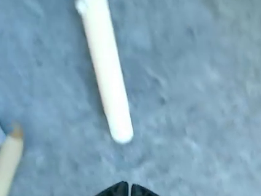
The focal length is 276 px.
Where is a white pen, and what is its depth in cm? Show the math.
Pixel: (106, 68)
Opposite edges: (93, 67), (119, 61)
Size in the image = sqrt((119 - 93)**2 + (67 - 61)**2) = 27 px
Actual size ~ 1.2 cm
Distance from the camera = focal length * actual size / size in the image = 276 * 1.2 / 27 = 12.3 cm
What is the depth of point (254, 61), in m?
0.135
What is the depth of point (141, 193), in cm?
12.3
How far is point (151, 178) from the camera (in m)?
0.157
